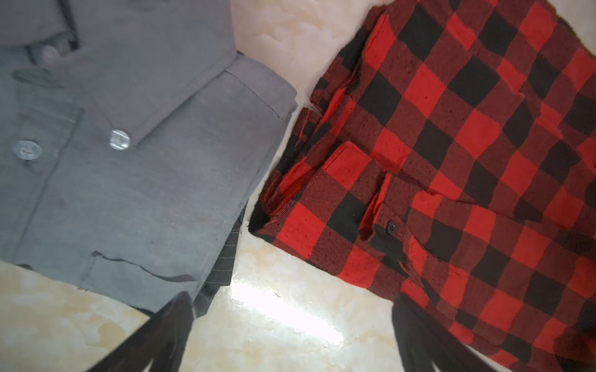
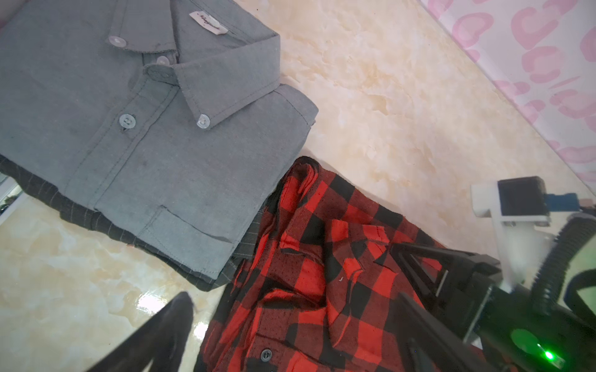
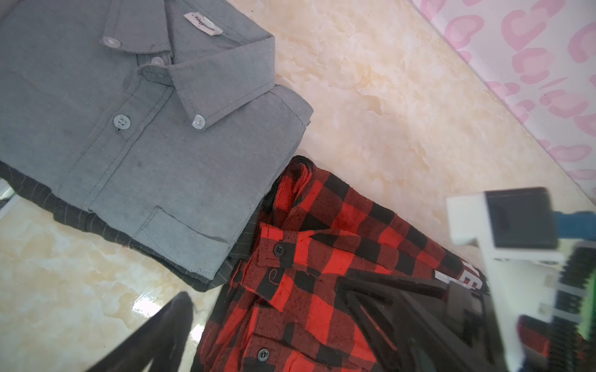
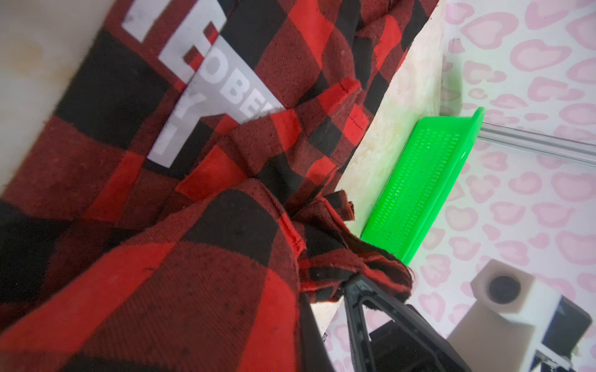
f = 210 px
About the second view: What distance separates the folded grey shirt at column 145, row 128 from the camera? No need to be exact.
Looks like 0.19 metres.

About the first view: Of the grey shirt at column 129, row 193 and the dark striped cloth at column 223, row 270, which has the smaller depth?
The grey shirt is the nearer one.

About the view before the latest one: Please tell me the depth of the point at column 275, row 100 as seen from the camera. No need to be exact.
The point at column 275, row 100 sits about 0.22 metres away.

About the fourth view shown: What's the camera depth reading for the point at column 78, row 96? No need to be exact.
Approximately 0.09 metres.

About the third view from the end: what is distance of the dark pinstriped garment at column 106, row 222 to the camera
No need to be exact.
0.19 metres, roughly.

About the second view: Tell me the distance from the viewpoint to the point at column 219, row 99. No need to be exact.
The point at column 219, row 99 sits about 0.20 metres away.

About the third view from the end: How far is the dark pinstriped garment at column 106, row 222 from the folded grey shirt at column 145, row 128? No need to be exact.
Just about 0.09 metres.

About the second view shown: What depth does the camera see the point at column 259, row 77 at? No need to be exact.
It's 0.21 metres away.

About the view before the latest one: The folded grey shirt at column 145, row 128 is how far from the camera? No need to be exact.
The camera is 0.19 metres from the folded grey shirt at column 145, row 128.

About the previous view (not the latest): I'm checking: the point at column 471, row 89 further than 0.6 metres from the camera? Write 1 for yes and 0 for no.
0

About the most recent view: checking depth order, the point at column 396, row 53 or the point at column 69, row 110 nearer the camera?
The point at column 69, row 110 is in front.

